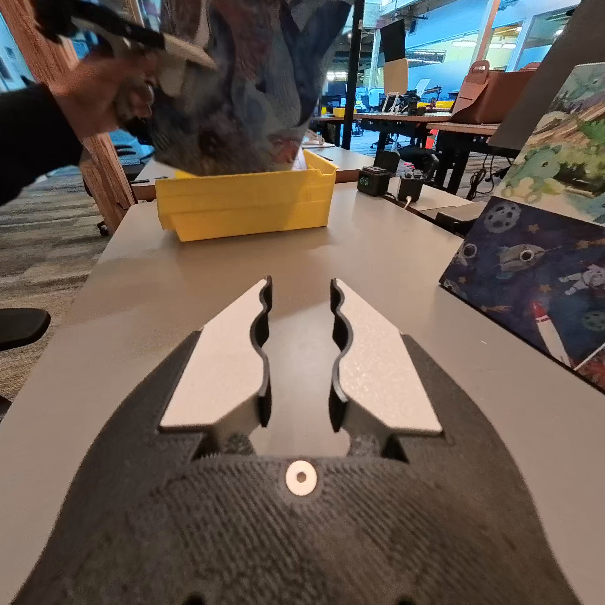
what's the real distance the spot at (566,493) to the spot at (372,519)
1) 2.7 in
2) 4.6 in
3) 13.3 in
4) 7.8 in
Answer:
4)
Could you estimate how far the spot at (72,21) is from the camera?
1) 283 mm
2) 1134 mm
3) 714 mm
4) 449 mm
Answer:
1)
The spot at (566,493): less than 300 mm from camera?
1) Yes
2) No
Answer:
1)
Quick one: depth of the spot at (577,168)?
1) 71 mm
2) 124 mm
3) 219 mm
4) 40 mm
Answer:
3)
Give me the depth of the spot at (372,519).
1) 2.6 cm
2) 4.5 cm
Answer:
2)
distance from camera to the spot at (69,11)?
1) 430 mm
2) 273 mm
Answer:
2)
